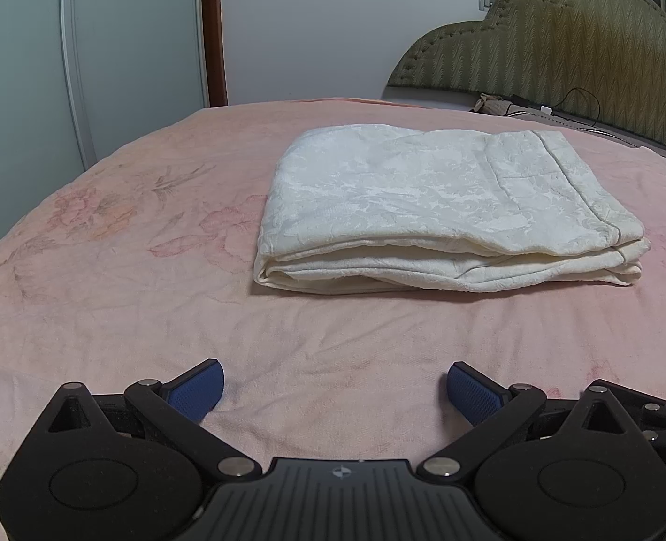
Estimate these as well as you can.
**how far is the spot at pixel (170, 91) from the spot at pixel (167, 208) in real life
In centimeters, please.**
About 122 centimeters

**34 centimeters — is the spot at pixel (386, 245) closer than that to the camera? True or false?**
True

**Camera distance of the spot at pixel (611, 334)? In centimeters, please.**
About 15 centimeters

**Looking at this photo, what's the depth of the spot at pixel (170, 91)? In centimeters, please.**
About 115 centimeters

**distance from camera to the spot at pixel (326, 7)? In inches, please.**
About 48 inches

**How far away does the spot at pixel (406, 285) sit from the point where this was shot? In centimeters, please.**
About 17 centimeters

